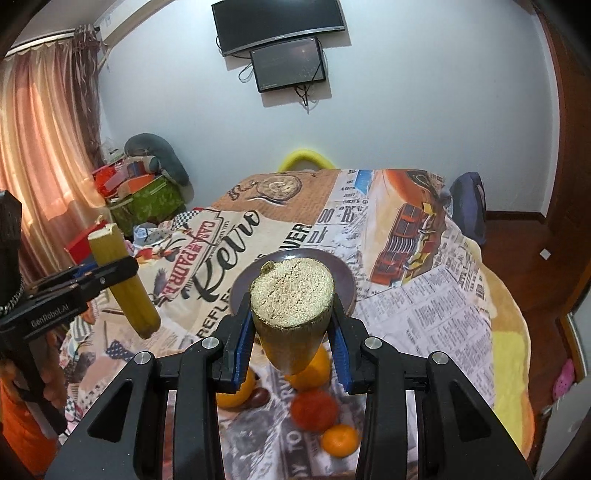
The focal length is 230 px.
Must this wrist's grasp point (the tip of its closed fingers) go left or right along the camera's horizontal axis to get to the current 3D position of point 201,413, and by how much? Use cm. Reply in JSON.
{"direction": "left", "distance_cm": 2.5}

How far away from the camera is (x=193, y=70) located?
1097mm

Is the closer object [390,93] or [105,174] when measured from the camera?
[390,93]

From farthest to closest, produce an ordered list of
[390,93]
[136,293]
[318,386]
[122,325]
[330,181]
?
[390,93] > [330,181] > [122,325] > [318,386] > [136,293]

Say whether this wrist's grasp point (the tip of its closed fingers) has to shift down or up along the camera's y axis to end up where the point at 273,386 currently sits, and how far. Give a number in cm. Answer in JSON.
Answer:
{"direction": "down", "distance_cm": 13.1}

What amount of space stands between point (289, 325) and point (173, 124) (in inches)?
69.65

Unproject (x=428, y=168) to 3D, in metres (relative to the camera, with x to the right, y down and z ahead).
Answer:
(0.889, -0.484, 1.203)

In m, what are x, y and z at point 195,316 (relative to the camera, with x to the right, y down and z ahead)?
(-0.158, 0.123, 0.355)

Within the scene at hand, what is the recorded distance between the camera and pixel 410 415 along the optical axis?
0.17m

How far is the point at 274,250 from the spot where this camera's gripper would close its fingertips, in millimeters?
343

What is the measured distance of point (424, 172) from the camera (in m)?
0.59

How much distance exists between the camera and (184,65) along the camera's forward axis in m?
1.08

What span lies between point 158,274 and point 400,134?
1383 mm

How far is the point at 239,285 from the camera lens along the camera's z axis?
371 mm

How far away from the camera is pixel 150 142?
1.30 meters

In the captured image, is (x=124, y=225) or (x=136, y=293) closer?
(x=136, y=293)

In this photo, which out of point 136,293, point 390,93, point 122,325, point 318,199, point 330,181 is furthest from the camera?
point 390,93

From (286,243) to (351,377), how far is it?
0.42 metres

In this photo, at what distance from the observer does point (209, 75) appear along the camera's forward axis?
1.12m

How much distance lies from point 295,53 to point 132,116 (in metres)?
1.39

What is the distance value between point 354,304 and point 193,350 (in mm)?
283

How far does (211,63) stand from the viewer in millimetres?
1062

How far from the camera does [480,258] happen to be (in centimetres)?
38.8

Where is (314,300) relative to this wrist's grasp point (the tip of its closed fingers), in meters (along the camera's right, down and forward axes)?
(0.010, -0.013, -0.035)

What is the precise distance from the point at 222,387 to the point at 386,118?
1428 mm

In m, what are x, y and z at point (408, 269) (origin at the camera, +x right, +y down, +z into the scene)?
(0.200, 0.042, 0.345)

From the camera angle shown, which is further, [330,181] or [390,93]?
[390,93]
